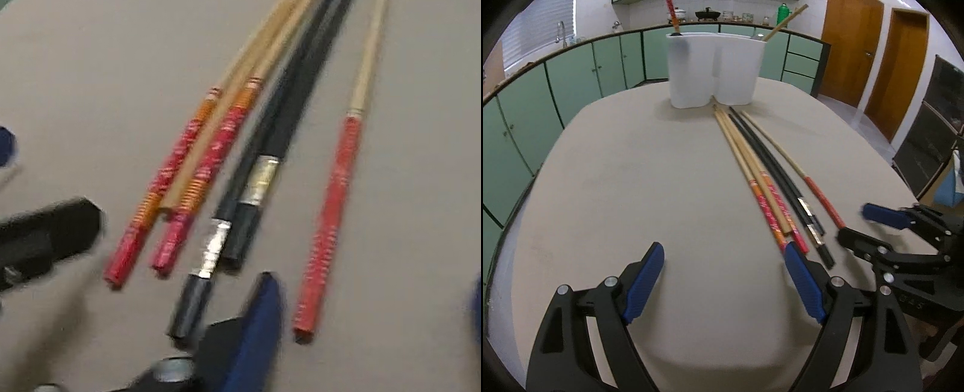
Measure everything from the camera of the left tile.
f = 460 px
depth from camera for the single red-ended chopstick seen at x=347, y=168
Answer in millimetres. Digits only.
148
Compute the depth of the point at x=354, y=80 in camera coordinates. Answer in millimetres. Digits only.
177
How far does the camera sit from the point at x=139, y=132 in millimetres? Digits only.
192
